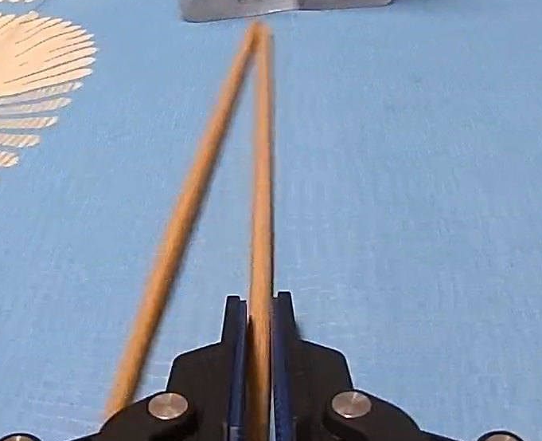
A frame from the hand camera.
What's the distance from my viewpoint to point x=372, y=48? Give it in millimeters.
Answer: 244 millimeters
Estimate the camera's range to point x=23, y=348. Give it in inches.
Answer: 5.3 inches
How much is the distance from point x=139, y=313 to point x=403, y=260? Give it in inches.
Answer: 3.2 inches
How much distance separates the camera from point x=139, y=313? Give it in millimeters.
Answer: 137 millimeters
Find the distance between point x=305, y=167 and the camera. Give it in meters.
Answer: 0.180 meters
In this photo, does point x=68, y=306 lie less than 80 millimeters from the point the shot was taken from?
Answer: no
